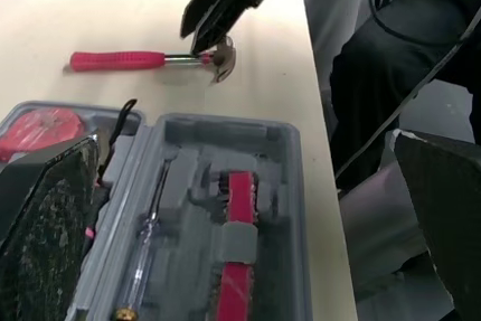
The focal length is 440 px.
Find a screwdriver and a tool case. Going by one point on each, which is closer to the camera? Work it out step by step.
Screwdriver: at (132, 296), depth ≈ 25.4 cm
Tool case: at (204, 148), depth ≈ 35.7 cm
Depths: 25.4 < 35.7
Answer: screwdriver
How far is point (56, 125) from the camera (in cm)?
35.9
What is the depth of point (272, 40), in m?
0.510
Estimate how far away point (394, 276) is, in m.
0.467
